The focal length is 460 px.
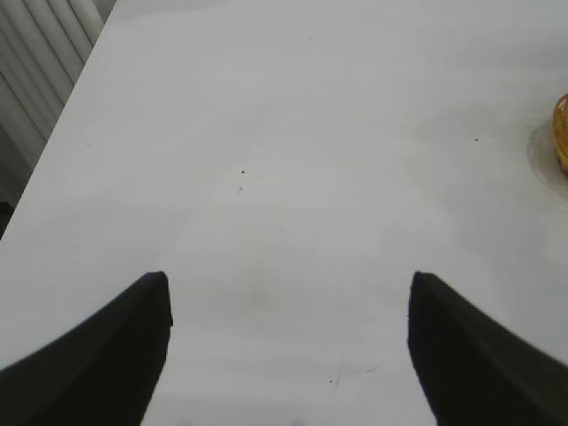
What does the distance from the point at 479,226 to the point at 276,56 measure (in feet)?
1.016

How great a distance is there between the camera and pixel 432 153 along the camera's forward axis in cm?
46.2

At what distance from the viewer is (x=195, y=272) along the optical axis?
395 millimetres

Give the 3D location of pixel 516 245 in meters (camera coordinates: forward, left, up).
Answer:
(0.398, -0.195, -0.038)

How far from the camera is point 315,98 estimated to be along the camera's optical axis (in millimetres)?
514

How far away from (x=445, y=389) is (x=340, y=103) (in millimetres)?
435

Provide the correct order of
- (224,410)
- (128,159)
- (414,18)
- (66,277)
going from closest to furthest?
1. (224,410)
2. (66,277)
3. (128,159)
4. (414,18)

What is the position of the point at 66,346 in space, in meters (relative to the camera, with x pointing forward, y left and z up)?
(0.084, 0.041, -0.026)

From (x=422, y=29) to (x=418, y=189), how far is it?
25.3 cm

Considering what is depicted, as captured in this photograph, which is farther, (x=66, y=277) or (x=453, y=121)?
(x=453, y=121)

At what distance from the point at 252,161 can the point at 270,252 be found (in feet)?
0.353

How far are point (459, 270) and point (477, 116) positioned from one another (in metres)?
0.189

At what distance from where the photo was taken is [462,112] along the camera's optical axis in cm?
49.4

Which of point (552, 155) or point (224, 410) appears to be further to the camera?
point (552, 155)

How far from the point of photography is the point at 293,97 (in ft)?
1.695

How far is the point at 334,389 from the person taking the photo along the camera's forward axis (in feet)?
1.110

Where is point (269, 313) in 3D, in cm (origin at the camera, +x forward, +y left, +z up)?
(37.3, 1.6, -9.1)

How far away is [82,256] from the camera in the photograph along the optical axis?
40.8 cm

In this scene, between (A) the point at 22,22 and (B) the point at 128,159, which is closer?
(B) the point at 128,159

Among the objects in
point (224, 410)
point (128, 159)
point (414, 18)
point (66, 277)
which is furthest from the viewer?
point (414, 18)

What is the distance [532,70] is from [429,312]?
51.8cm

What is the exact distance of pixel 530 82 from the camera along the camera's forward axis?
518 millimetres

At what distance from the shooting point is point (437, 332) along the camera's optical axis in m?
0.103
